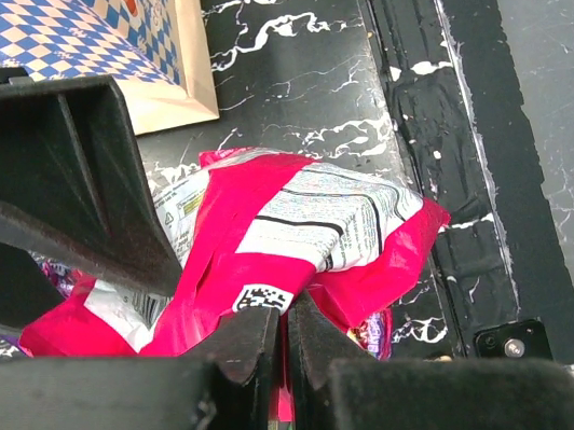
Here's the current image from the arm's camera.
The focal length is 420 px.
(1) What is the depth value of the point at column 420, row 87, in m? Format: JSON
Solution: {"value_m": 0.437}
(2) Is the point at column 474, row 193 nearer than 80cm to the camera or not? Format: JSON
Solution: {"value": true}
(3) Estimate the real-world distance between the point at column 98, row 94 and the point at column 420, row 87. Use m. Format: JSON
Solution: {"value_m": 0.368}
